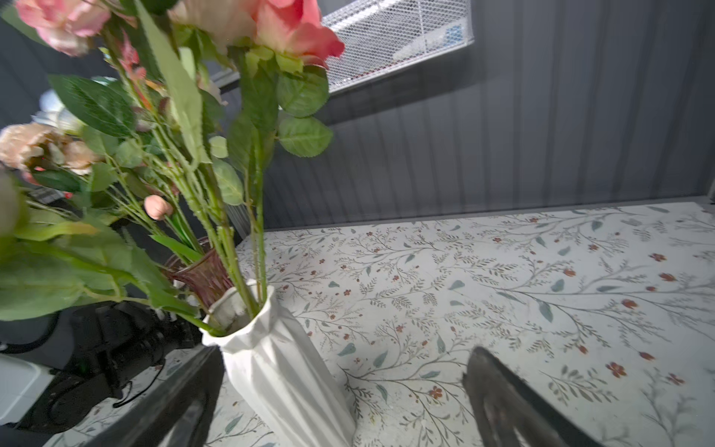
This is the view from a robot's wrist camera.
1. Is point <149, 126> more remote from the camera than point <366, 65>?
no
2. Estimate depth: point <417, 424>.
roughly 0.315 m
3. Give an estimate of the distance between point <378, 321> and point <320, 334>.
roughly 0.113 m
